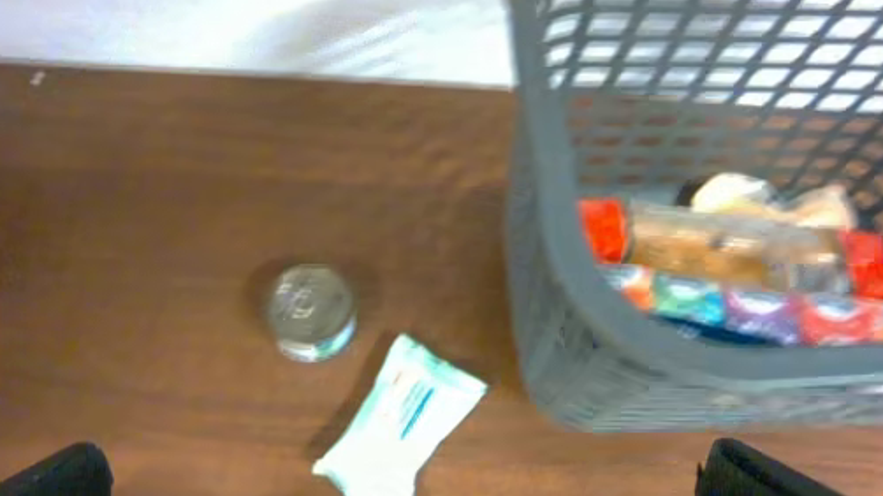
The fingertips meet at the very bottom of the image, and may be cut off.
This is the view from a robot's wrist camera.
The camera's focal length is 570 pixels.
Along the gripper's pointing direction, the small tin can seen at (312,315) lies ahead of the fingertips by 342 millimeters.
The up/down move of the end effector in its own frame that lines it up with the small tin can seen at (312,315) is 171 millimeters down.
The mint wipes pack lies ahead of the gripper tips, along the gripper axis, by 293 millimeters.
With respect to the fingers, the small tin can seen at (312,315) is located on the left.
